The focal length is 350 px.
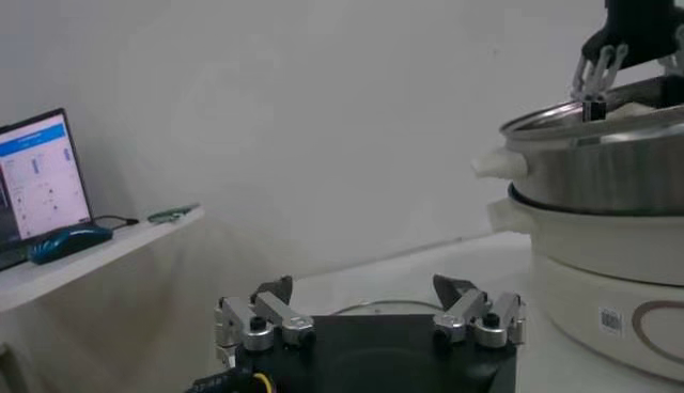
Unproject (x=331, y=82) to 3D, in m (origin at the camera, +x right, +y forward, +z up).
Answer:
(-0.020, 0.669, 0.226)

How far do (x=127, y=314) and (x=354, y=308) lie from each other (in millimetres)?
649

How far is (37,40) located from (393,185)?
0.81 m

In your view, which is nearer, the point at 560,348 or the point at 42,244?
the point at 560,348

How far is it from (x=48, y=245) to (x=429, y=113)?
626 mm

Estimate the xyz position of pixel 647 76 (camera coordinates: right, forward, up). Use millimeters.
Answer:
(508, 582, 209)

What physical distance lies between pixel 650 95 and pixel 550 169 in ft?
0.81

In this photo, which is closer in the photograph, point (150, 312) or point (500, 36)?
point (500, 36)

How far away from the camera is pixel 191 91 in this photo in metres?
0.72

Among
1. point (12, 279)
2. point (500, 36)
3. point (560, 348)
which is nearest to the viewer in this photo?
point (560, 348)

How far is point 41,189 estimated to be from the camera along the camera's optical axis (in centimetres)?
72.9

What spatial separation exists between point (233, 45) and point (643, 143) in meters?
0.67

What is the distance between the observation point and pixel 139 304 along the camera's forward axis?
2.824 ft

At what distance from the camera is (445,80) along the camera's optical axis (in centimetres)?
63.5

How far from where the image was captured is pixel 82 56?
738mm

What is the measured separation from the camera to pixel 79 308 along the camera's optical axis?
892 mm

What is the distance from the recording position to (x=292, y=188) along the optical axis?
0.73 meters

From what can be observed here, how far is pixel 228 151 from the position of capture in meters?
0.73

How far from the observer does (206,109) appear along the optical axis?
28.39 inches

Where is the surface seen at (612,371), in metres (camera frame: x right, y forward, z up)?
(0.237, 0.305, -0.148)

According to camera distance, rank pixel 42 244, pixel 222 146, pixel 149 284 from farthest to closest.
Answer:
1. pixel 149 284
2. pixel 222 146
3. pixel 42 244

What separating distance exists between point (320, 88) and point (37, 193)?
2.067 ft

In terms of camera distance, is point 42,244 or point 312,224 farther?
point 312,224
